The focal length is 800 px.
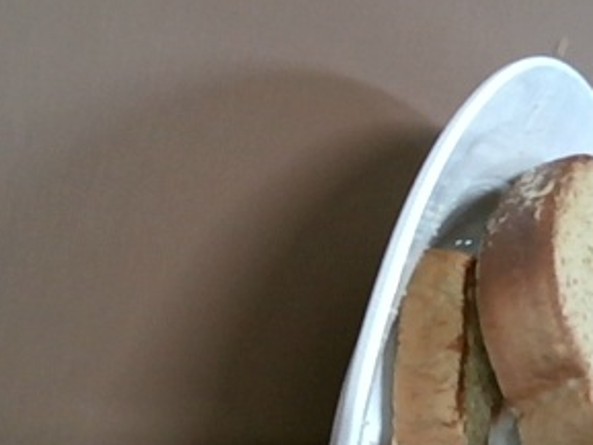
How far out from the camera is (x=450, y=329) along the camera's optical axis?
170 mm

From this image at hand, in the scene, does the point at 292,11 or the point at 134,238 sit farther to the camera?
the point at 292,11

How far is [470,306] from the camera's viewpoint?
6.83 inches

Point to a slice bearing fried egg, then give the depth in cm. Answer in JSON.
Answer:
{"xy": [433, 441], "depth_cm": 16.5}

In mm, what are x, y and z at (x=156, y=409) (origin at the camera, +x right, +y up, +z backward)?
(-28, -39, -165)

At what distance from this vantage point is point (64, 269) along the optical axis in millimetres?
152

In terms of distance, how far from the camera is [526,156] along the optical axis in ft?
0.678

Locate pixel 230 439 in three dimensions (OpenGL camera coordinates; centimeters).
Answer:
(-1.5, -4.9, -17.9)

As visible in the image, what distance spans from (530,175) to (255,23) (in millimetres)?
74

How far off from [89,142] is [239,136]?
38 mm

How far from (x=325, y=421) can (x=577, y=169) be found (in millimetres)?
90

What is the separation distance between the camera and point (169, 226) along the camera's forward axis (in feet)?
0.557

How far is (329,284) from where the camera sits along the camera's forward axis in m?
0.205

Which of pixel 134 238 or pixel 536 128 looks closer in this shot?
pixel 134 238

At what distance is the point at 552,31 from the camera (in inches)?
11.93

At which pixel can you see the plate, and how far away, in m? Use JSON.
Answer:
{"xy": [413, 226], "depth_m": 0.134}

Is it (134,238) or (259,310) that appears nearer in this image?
(134,238)

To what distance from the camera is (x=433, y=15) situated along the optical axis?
0.799 ft
